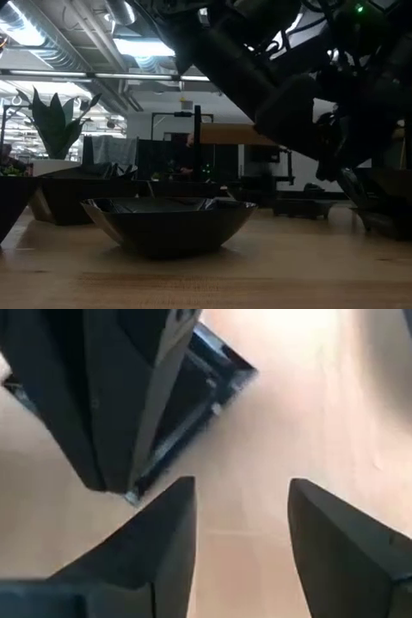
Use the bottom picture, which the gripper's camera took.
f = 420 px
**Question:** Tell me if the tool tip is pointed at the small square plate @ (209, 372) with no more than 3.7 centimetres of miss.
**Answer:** Yes

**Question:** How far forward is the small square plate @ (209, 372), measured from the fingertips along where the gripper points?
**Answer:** Estimated 2.6 inches.

